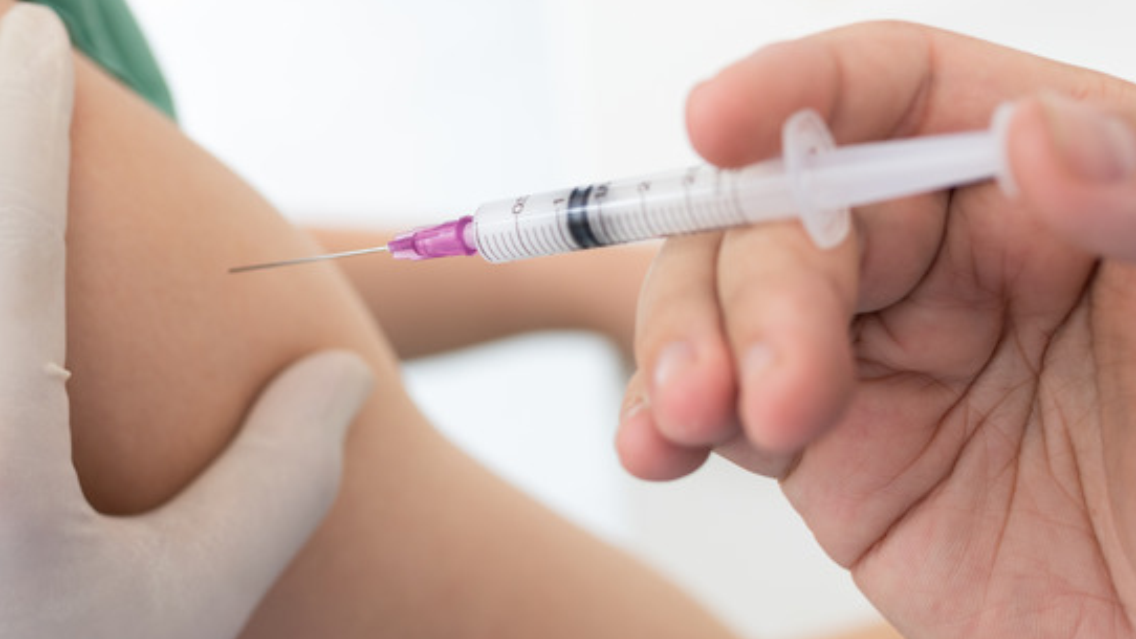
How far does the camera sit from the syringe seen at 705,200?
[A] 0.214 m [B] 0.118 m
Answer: [A]
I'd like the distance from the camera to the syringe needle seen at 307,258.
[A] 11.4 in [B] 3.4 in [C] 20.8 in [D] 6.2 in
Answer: [A]
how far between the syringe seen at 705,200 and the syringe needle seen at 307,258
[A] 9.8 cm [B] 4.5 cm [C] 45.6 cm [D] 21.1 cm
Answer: [A]
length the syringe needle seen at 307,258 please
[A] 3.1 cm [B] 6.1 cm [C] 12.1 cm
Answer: [A]
